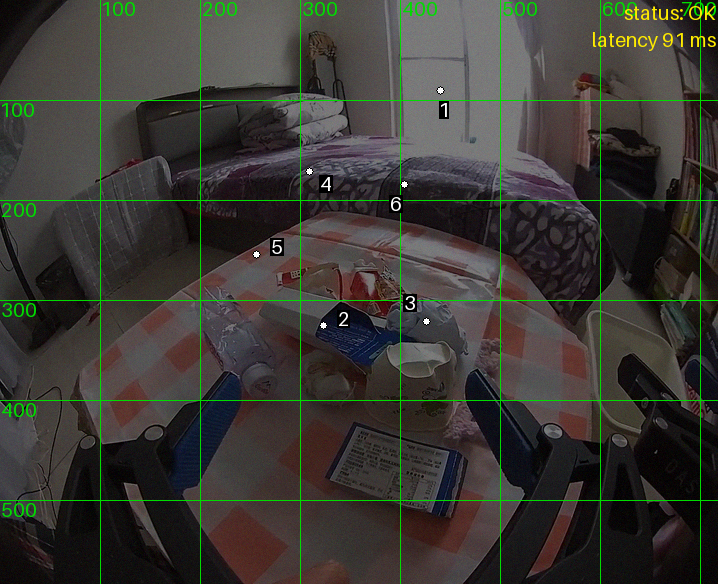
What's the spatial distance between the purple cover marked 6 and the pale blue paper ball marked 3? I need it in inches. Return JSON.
{"result_in": 17.7}

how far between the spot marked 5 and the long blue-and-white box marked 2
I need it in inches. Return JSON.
{"result_in": 13.3}

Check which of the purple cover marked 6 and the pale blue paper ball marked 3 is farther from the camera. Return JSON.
{"result": "purple cover"}

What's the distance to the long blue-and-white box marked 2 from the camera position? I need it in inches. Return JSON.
{"result_in": 9.0}

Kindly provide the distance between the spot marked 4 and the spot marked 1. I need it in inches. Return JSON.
{"result_in": 87.0}

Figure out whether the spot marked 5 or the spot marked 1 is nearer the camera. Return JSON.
{"result": "spot marked 5"}

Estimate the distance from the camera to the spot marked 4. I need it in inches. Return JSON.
{"result_in": 30.2}

